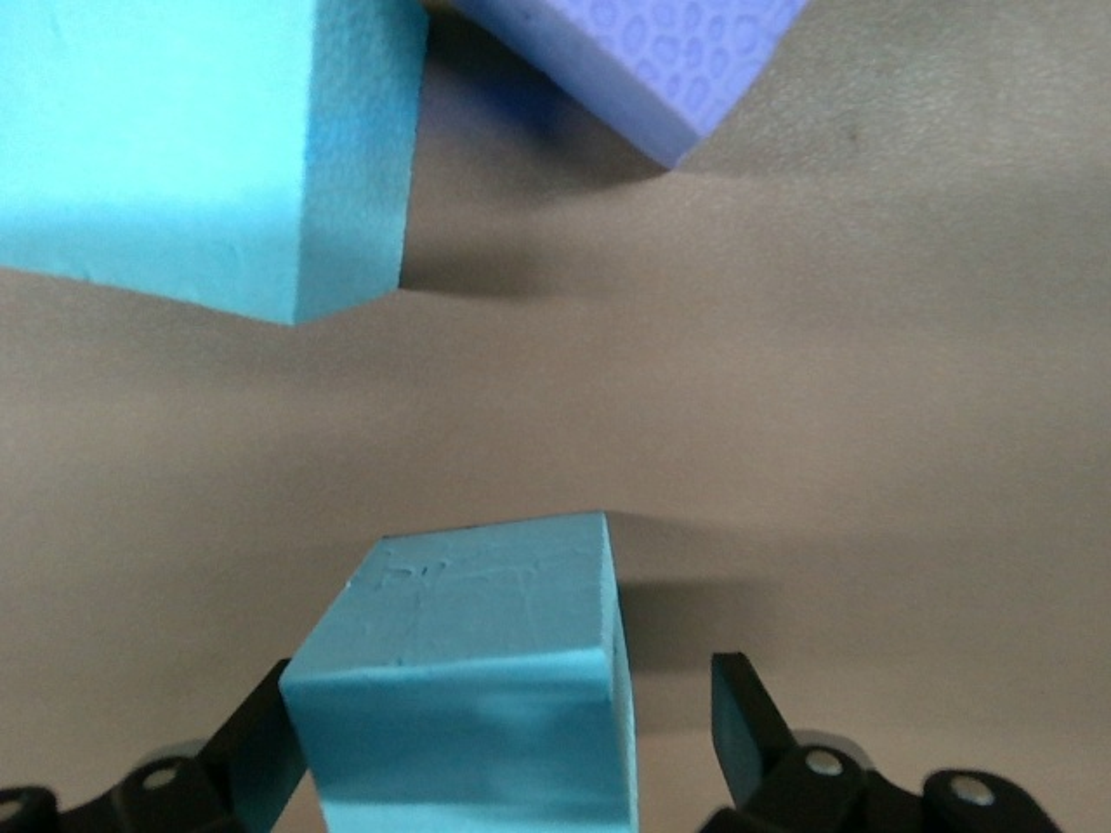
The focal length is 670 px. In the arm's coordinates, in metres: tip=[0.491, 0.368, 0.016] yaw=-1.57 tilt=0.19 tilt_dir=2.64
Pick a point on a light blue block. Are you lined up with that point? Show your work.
Light blue block: at (471, 696)
Where the gripper would land: (515, 663)
Offset right in the picture ≈ -0.001 m
Offset up in the picture ≈ 0.025 m (measured in the arm's xy plane; from this camera angle, the point appears below the landing spot)
Picture right, in the arm's axes = (cos(yaw), sin(yaw)) = (cos(-1.57), sin(-1.57)) = (0.001, -1.000)
Picture up, in the arm's axes = (-sin(yaw), cos(yaw)) = (1.000, 0.001)
Move = offset right × picture right + offset up × picture up = -0.001 × (0.001, -1.000) + 0.025 × (1.000, 0.001) = (0.025, 0.001) m
Goal = tip + move = (0.491, 0.368) + (0.025, 0.001) = (0.516, 0.369) m
Distance to move = √(0.025² + 0.001²) = 0.025 m
Lined up (within 0.02 m)? 0.025 ≥ 0.02, so no
